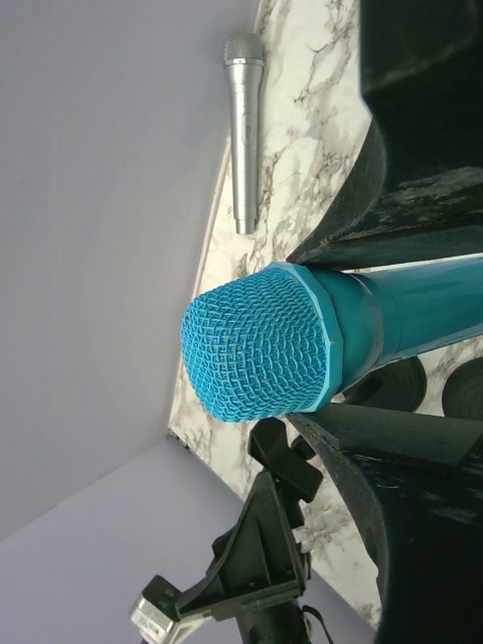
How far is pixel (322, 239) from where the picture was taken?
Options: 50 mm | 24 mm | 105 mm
105 mm
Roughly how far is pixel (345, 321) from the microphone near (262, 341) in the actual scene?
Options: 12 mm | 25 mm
25 mm
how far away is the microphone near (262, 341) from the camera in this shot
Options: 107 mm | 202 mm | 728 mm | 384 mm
107 mm
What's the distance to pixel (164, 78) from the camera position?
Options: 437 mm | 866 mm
437 mm
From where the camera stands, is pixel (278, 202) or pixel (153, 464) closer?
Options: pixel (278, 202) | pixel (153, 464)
pixel (278, 202)
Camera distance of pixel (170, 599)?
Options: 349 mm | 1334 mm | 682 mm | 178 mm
349 mm
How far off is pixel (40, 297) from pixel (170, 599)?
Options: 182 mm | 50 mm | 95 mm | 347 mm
347 mm
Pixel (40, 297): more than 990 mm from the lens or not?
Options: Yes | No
No
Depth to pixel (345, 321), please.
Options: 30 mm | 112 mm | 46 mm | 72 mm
112 mm
